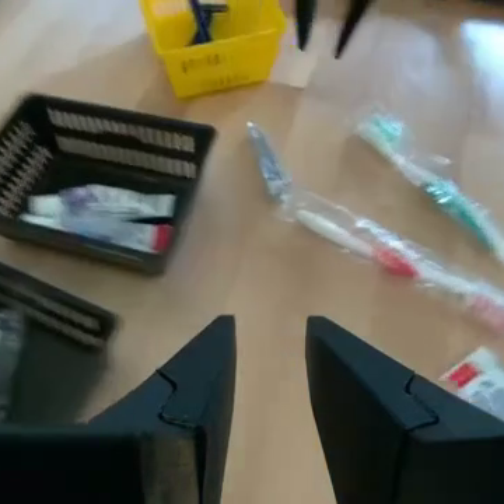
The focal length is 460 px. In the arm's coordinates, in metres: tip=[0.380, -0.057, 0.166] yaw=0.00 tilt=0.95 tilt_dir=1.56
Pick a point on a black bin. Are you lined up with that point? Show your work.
Black bin: at (69, 144)
Where the gripper would land, going straight down: (242, 467)
Gap right in the picture ≈ -0.134 m
Gap up in the picture ≈ 0.234 m
Picture right, in the arm's axes = (cos(yaw), sin(yaw)) = (cos(0.00), sin(0.00)) = (1.000, 0.000)
Picture up, in the arm's axes = (-sin(yaw), cos(yaw)) = (0.000, 1.000)
Move = gap right * picture right + gap up * picture up = -0.134 * (1.000, 0.000) + 0.234 * (0.000, 1.000) = (-0.134, 0.234) m
Target = tip + move = (0.380, -0.057) + (-0.134, 0.234) = (0.246, 0.177) m
Length of the move = sqrt((-0.134)^2 + 0.234^2) = 0.270 m
Lined up (within 0.02 m)? 0.270 >= 0.02, so no
